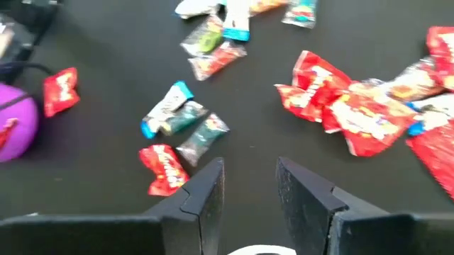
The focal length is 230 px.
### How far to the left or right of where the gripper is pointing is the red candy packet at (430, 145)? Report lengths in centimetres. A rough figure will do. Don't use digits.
right by eighteen centimetres

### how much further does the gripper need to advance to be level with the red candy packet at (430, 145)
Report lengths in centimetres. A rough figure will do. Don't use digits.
eleven centimetres

